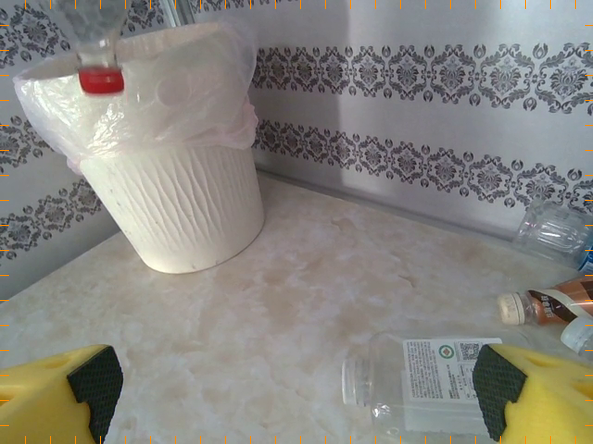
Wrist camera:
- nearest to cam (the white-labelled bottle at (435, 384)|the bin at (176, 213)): The white-labelled bottle
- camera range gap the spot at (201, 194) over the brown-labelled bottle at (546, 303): 12.1 cm
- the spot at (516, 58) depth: 39.1 cm
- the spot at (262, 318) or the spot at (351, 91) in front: The spot at (262, 318)
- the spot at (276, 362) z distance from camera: 40.1 cm
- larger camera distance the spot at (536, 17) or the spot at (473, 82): The spot at (473, 82)
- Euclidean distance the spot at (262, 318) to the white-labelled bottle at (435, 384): 22.2 cm
